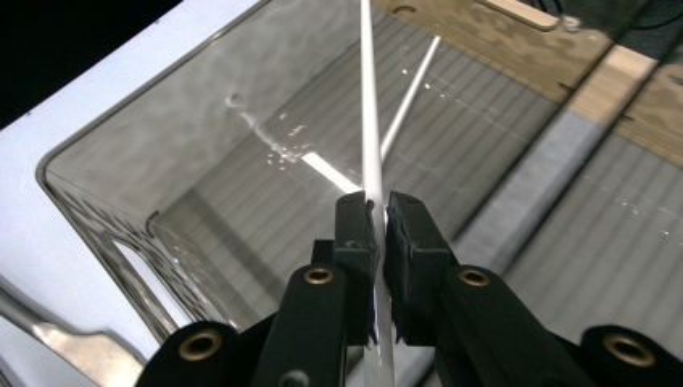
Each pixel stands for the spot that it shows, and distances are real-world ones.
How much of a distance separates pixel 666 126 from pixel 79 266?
0.362 m

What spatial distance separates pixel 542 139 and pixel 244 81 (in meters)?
0.186

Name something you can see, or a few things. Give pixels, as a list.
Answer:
- thin white chopstick [366, 121]

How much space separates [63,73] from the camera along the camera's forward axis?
0.296m

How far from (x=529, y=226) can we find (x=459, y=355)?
0.157 meters

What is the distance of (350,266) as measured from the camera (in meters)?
0.074

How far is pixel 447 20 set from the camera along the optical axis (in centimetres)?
25.8

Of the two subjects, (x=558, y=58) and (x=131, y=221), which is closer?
(x=131, y=221)

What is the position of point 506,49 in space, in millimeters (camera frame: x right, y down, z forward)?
(115, -100, 241)

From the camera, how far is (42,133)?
0.262 metres

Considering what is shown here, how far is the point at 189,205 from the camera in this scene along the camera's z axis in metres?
0.223

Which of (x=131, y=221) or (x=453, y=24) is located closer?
(x=131, y=221)

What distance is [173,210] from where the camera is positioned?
22.3 centimetres

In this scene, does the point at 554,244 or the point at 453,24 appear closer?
the point at 554,244

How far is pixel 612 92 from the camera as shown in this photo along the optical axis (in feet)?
0.720

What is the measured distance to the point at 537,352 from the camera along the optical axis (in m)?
0.050

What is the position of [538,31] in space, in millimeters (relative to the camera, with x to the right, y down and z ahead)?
(134, -110, 236)

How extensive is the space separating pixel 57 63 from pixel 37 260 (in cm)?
17.6
